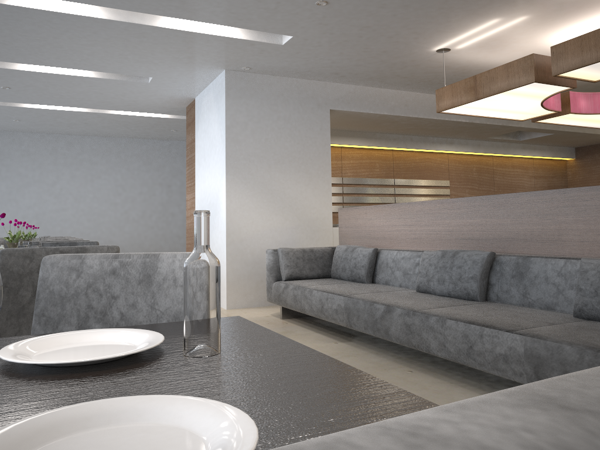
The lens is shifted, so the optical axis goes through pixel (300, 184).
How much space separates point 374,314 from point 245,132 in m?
2.88

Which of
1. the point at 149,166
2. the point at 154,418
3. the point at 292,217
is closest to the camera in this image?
the point at 154,418

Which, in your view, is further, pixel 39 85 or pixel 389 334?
pixel 39 85

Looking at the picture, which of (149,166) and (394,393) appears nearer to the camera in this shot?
(394,393)

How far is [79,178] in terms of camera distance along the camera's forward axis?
8977 millimetres

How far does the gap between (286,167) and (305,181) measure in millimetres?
267

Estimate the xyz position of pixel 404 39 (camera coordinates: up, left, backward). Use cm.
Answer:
(131, -95, -470)

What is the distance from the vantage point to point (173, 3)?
152 inches

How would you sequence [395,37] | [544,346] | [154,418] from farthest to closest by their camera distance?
[395,37]
[544,346]
[154,418]

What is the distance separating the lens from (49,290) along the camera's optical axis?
1.08m

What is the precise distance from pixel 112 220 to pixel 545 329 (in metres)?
8.15

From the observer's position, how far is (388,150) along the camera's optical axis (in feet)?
25.8

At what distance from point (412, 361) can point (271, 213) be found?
2746 millimetres

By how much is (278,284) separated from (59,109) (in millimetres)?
4441

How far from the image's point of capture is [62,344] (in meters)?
0.78

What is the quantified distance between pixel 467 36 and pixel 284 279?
2.73 m

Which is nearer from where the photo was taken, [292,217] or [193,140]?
[292,217]

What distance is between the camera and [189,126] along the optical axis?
6924 mm

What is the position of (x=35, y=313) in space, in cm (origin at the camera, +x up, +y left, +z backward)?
(-27, 55, -107)

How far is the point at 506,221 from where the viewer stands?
3.33 m

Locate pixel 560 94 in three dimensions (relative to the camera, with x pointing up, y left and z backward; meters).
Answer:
(0.88, -2.55, -5.07)

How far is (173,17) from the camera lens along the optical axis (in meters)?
4.12

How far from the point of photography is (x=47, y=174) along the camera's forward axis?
345 inches
